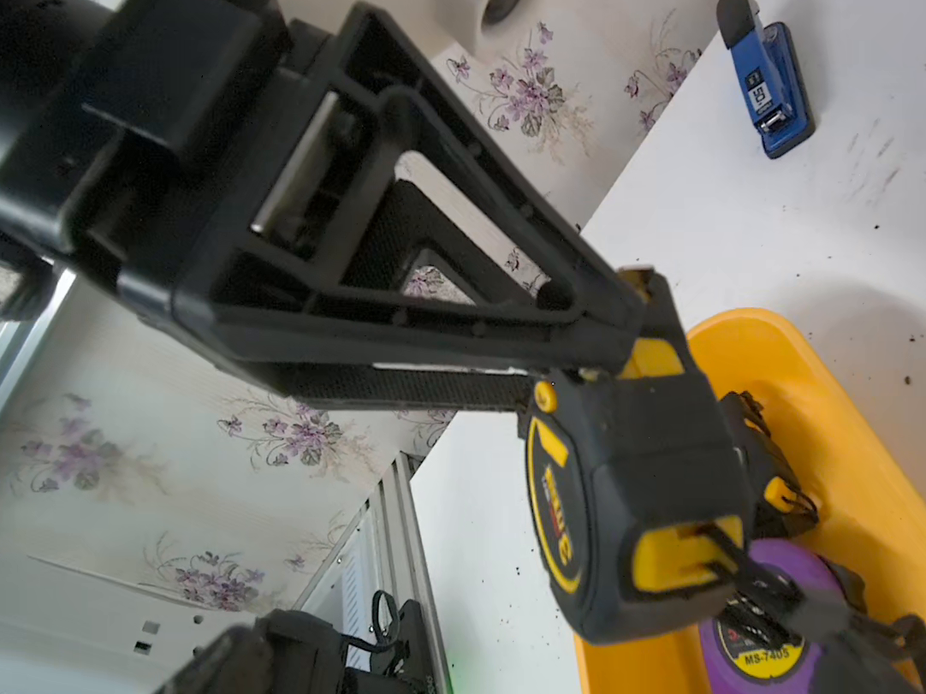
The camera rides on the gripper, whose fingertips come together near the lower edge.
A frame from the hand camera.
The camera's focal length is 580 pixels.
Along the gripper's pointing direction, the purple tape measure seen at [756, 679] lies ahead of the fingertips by 9.1 cm.
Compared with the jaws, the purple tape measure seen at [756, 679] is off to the right.
